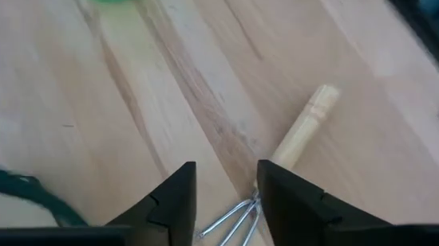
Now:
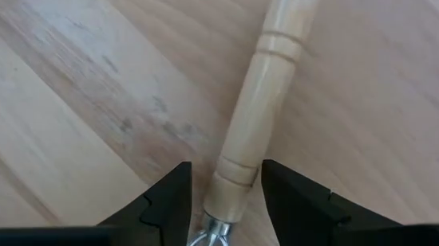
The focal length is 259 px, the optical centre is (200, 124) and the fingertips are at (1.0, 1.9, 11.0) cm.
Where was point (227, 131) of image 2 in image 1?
[276, 149]
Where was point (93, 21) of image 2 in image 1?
[220, 73]
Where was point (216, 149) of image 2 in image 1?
[265, 156]
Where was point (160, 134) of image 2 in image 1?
[238, 140]
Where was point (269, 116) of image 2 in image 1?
[300, 145]
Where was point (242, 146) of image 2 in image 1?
[283, 158]
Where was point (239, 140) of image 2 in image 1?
[282, 155]
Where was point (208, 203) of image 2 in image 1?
[256, 183]
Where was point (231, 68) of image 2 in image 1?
[286, 116]
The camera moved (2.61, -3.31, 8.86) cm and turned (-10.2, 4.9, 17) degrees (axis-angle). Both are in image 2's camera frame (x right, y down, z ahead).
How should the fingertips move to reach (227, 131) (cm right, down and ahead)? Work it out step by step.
Same point in image 1: (276, 149)
Lens distortion: small
Without the rotation = (276, 149) rotated by (10.2, -4.9, -17) degrees = (250, 84)
Disparity in y = 84 - 131 = -47 px
Pixels from centre = 84 - 124 = -40 px
Depth = (focal length * move down - pixels from centre * move ahead) / disparity = (259 * (-3.31) - (-40) * 8.86) / (-47) = (-857.29 - (-354.4)) / (-47) = -502.89 / (-47) = 10.7 cm
Right of the camera = (x - centre x) * depth / focal length = (227 - 200) * 10.7 / 259 = 1.1 cm
Down from the camera = (y - centre y) * depth / focal length = (131 - 124) * 10.7 / 259 = 0.3 cm
From the fingertips = (right, down, depth) - fingertips = (1.1, 0.3, 10.7) - (1.0, 1.9, 11.0) = (0.1, -1.6, -0.3) cm
Between the fingers? maybe
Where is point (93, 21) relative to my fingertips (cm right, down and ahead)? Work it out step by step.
Same point in image 1: (220, 73)
Lens distortion: small
Without the rotation = (220, 73) rotated by (10.2, -4.9, -17) degrees = (175, 23)
Disparity in x = 175 - 93 = 82 px
Pixels from centre = 175 - 200 = -25 px
Depth = (focal length * move right - pixels from centre * move ahead) / disparity = (259 * 2.61 - (-25) * 8.86) / 82 = (675.99 - (-221.5)) / 82 = 897.49 / 82 = 10.9 cm
Right of the camera = (x - centre x) * depth / focal length = (93 - 200) * 10.9 / 259 = -4.5 cm
Down from the camera = (y - centre y) * depth / focal length = (21 - 124) * 10.9 / 259 = -4.3 cm
From the fingertips = (right, down, depth) - fingertips = (-4.5, -4.3, 10.9) - (1.0, 1.9, 11.0) = (-5.5, -6.2, -0.1) cm
Between the fingers? no
